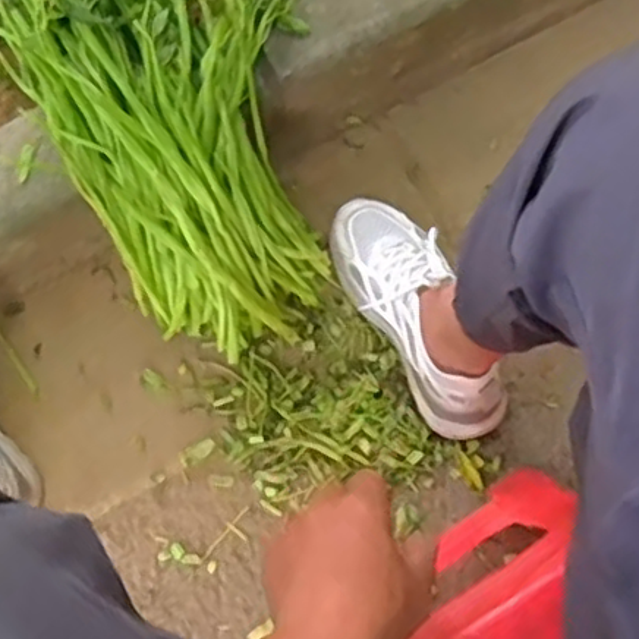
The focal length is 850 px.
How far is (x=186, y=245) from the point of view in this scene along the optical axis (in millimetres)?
704

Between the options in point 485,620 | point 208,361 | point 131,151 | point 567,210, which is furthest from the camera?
point 208,361

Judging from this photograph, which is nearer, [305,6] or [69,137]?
[69,137]

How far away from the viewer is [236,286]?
72.6cm

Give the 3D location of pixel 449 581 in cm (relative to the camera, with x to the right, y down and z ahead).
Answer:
(11.4, 23.1, 76.6)

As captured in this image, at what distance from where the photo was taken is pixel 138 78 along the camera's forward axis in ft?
2.195

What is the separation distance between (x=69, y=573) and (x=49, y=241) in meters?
0.508

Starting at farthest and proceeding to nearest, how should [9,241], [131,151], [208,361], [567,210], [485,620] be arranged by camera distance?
[208,361], [9,241], [131,151], [485,620], [567,210]

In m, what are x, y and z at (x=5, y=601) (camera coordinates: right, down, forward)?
(-0.130, 0.116, 0.346)

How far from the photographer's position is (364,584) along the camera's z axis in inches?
15.17

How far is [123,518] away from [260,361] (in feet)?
0.634

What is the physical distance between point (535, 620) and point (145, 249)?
0.431 m

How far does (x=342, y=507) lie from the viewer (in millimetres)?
423

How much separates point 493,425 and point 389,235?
0.650ft

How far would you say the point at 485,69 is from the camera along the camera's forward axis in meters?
0.892

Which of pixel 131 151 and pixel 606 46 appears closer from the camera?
pixel 131 151

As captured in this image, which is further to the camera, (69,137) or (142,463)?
(142,463)

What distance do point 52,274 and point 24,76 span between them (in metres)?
0.199

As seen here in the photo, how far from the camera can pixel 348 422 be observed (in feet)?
2.632

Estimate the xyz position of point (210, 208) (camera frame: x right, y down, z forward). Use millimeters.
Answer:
(-91, -92, 696)

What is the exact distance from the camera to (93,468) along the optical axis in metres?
0.790

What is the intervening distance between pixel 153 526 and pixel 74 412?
13.4cm

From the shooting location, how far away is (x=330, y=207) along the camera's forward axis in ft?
2.868
